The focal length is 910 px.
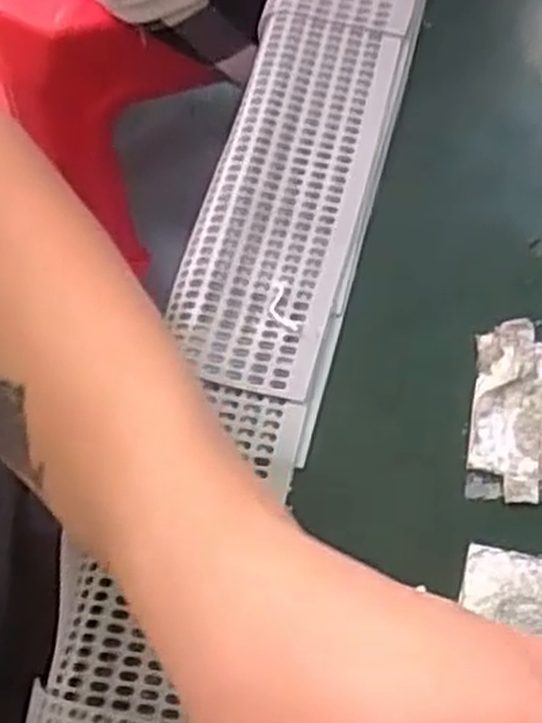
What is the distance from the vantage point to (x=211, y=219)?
14.31 inches

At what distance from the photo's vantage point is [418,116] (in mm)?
388

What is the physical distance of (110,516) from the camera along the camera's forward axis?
0.229 m

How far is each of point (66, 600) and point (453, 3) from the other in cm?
28.6

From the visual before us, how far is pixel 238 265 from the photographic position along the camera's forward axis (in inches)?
13.73

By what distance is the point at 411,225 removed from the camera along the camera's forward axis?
36.5cm

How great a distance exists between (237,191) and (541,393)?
0.141 meters

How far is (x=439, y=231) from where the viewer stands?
1.183 feet

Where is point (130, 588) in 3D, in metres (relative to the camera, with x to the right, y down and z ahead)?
(-0.032, 0.054, 0.218)

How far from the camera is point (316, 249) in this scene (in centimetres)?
34.8

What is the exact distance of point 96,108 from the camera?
78.8 centimetres

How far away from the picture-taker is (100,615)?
0.300 m

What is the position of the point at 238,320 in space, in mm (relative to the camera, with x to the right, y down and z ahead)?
(-11, -14, 340)

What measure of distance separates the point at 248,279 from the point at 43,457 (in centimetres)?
11.6

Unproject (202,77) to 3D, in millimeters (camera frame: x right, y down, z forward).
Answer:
(-51, -223, 753)
